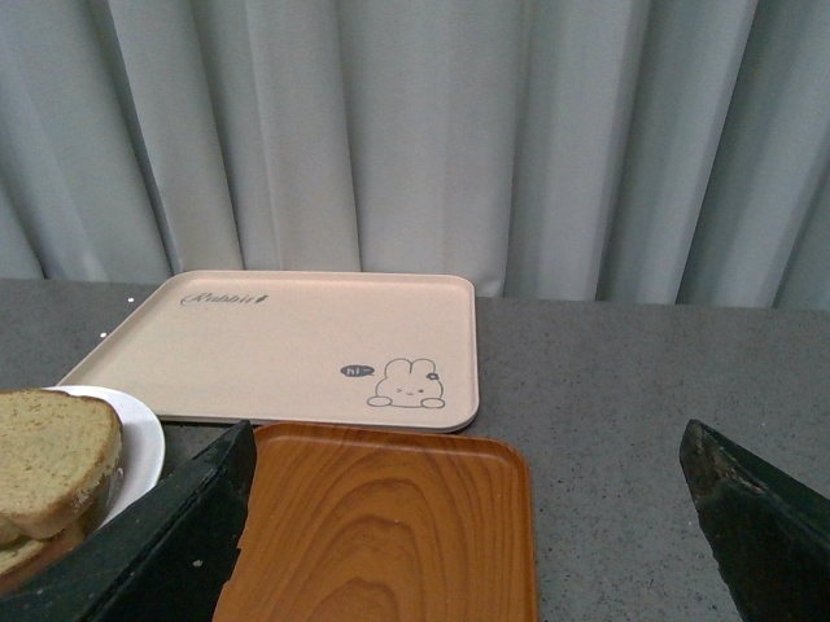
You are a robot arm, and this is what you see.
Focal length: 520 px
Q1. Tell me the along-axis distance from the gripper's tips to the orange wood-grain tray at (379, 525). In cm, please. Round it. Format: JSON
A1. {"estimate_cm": 15}

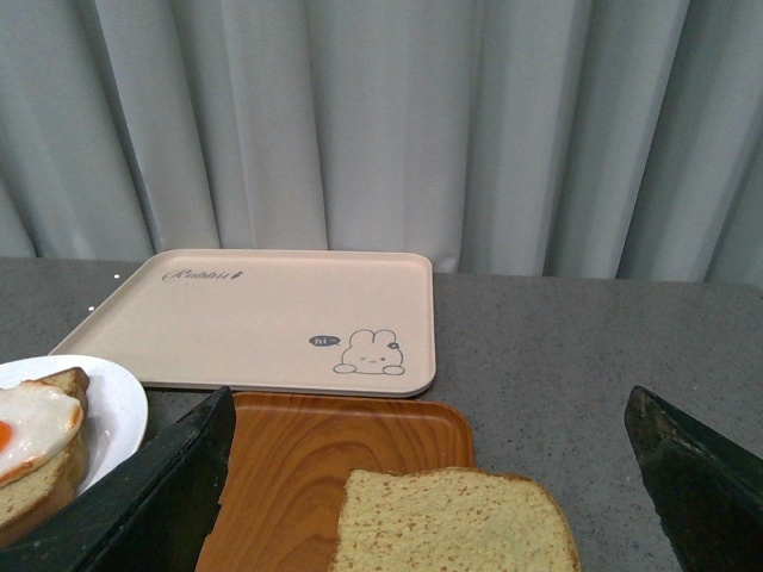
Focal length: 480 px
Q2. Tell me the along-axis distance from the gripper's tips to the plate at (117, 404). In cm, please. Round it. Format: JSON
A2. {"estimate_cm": 21}

